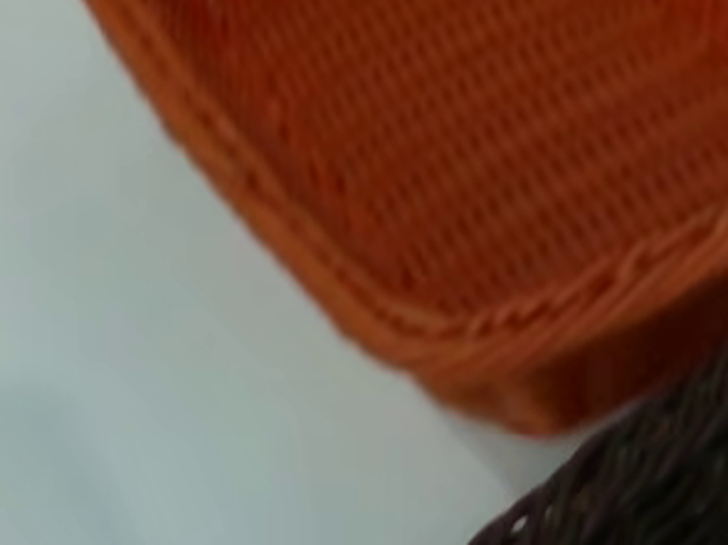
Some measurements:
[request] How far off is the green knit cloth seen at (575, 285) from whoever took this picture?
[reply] No green knit cloth in view.
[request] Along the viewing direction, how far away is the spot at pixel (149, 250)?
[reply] 476 mm.
